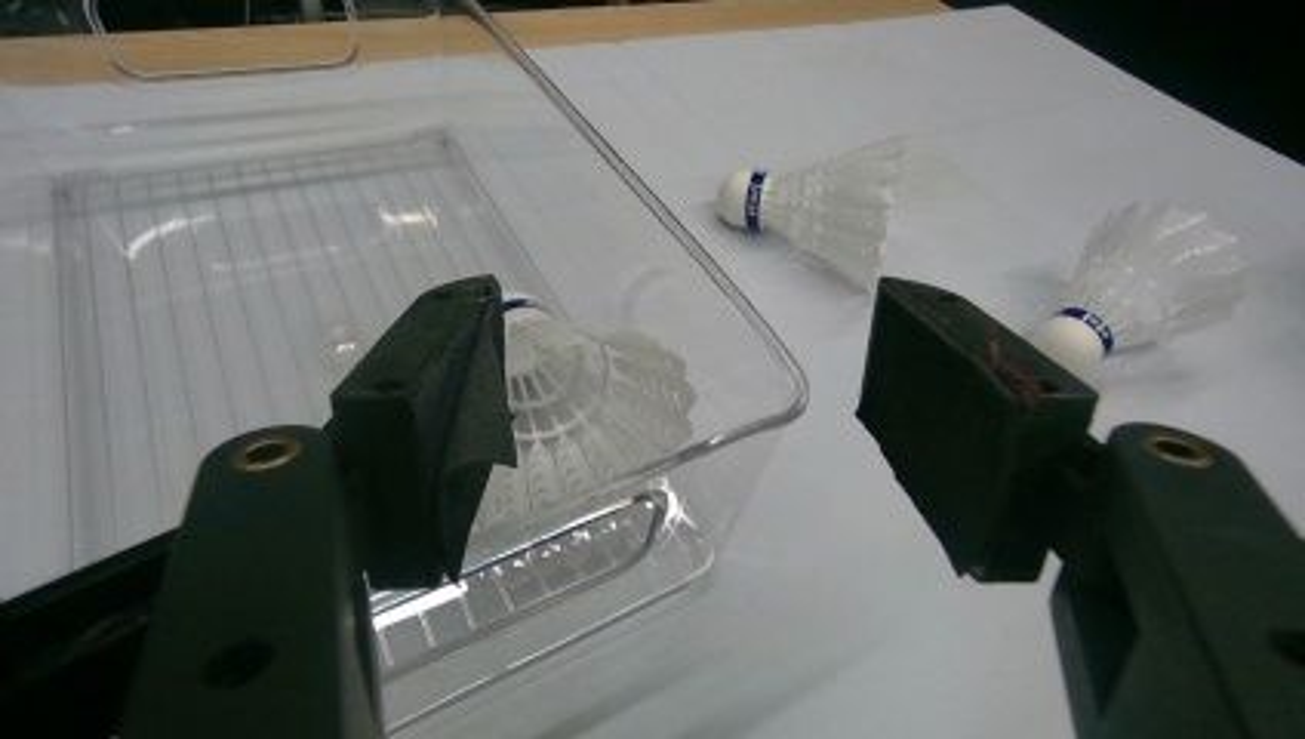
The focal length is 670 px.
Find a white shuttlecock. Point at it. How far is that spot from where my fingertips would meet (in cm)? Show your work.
Where the fingertips would meet: pixel (683, 341), depth ≈ 10.8 cm
White shuttlecock: pixel (1158, 287), depth ≈ 26.1 cm
Forward = object depth − fingertip depth = 26.1 − 10.8 = 15.3 cm
Right of the fingertips ≈ 19.4 cm
Down from the fingertips ≈ -2.8 cm
Straight-line distance = √(forward² + right² + down²) = √(15.3² + 19.4² + (-2.8)²) = 24.9 cm
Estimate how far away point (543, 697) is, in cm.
16.1
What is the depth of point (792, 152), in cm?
36.7
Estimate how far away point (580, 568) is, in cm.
18.5
